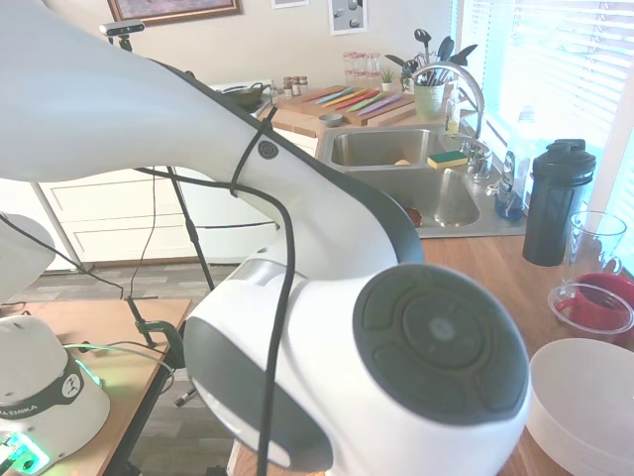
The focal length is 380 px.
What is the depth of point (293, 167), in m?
0.269
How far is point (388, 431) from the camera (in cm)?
13.7
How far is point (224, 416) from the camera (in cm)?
20.8
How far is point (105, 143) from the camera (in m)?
0.246
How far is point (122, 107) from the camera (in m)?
0.238
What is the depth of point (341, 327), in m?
0.150
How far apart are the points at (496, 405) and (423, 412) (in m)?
0.027
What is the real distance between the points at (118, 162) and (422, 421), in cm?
24.9
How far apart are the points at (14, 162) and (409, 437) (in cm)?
26.0
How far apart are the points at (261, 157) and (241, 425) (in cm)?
16.8
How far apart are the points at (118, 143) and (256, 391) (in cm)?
18.4
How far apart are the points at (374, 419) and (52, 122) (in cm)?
23.2
